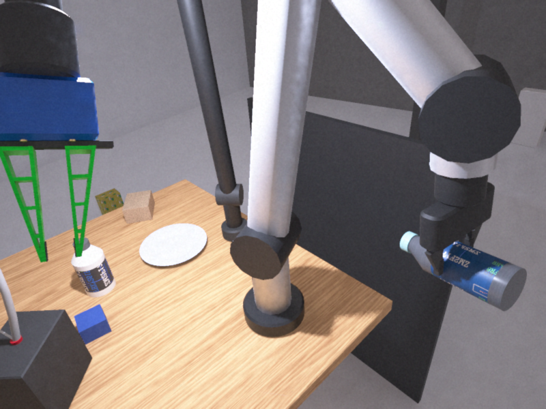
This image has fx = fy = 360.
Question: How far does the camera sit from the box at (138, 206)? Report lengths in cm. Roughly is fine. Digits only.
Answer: 99

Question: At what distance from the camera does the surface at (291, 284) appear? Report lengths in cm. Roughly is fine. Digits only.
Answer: 72

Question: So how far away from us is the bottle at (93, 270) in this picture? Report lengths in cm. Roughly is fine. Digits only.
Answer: 74

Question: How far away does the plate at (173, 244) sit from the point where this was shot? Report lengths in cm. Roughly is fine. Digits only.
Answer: 90

